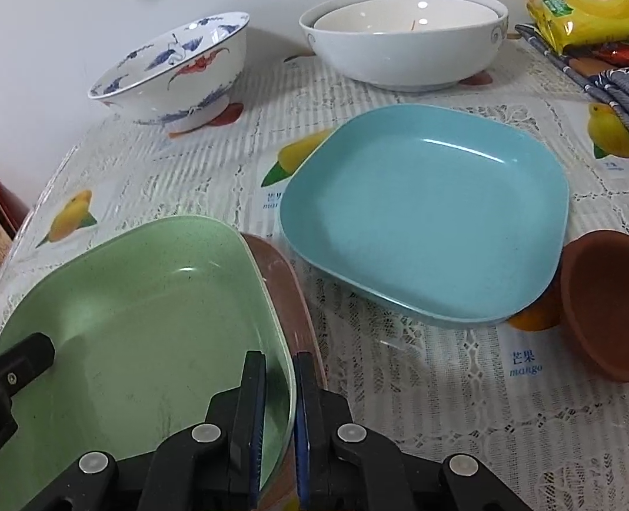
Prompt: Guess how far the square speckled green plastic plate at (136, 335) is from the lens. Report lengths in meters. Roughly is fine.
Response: The square speckled green plastic plate at (136, 335) lies at roughly 0.15 m from the camera.

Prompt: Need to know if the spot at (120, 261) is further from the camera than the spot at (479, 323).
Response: yes

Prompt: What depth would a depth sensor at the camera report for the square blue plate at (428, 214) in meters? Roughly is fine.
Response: The square blue plate at (428, 214) appears at a camera distance of 0.19 m.

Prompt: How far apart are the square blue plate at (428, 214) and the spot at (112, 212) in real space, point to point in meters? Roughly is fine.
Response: As the crow flies, the square blue plate at (428, 214) to the spot at (112, 212) is 0.25 m.

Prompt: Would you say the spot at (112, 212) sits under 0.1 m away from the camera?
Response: no

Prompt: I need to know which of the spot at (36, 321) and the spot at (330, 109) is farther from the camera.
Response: Comparing the spot at (36, 321) with the spot at (330, 109), the object at greater depth is the spot at (330, 109).

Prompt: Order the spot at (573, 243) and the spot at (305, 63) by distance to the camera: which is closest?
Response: The spot at (573, 243) and the spot at (305, 63) differ in depth, and the closer of them is the spot at (573, 243).

